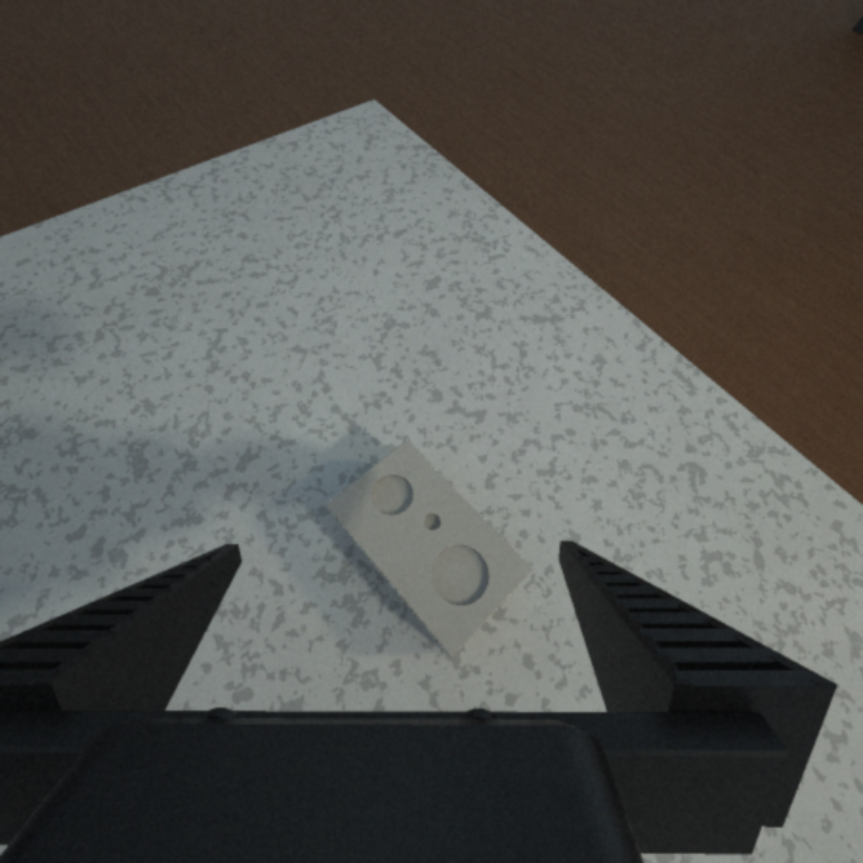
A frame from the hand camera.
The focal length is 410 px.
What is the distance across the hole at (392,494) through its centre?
Approx. 2 cm.
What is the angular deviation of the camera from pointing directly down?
Approx. 25 degrees.
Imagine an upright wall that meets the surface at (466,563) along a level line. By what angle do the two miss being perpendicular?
Approx. 0 degrees.
